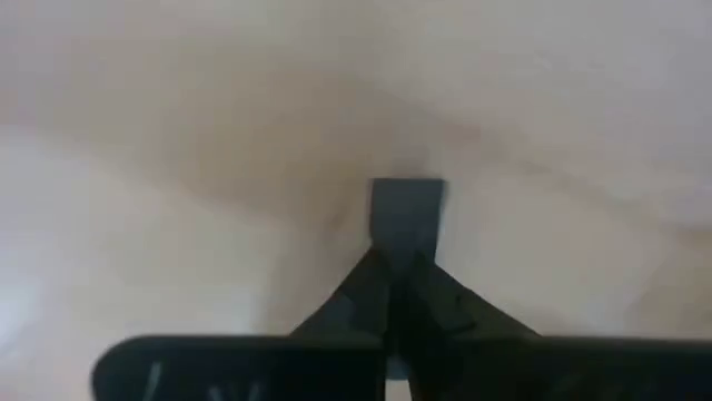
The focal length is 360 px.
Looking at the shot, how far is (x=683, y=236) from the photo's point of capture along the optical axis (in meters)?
0.121

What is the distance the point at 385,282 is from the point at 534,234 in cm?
6.8

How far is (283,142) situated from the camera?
0.329 feet

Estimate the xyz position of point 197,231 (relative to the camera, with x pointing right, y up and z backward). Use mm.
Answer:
(-48, -10, -110)

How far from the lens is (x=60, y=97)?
9.2cm

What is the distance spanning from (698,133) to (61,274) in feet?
0.654

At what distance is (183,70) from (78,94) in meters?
0.028

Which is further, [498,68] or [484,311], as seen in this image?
[498,68]

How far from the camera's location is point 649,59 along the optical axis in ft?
0.316

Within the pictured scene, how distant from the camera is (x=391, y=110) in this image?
98mm

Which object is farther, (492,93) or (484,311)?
(492,93)

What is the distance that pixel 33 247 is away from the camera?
0.358 feet

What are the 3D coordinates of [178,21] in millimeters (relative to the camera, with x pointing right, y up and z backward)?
(-42, 43, -87)

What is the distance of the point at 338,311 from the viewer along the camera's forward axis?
0.062 m

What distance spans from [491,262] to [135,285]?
0.117 m

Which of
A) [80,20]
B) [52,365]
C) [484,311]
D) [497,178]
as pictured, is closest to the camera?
[484,311]

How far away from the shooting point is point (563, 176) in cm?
10.9
